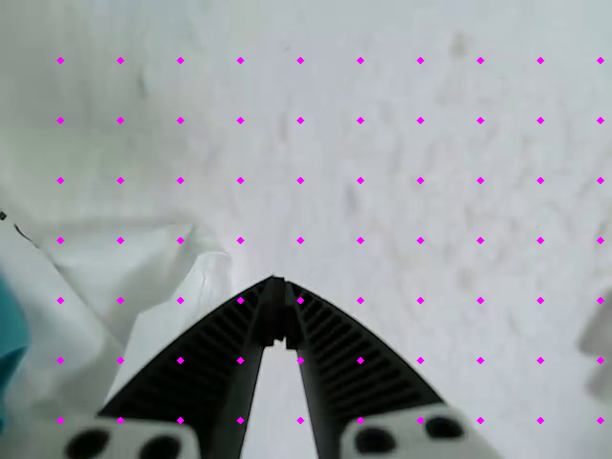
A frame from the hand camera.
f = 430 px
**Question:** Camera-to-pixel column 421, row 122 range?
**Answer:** about 19cm

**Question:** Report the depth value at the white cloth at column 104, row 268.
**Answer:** about 19cm

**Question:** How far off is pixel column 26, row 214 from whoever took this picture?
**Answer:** about 19cm

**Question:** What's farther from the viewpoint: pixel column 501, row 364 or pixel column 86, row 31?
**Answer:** pixel column 501, row 364

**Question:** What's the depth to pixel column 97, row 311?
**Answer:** about 19cm

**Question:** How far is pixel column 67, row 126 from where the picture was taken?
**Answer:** about 18cm

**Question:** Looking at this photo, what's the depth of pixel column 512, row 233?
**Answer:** about 20cm

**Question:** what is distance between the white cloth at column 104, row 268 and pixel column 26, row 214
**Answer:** about 4cm

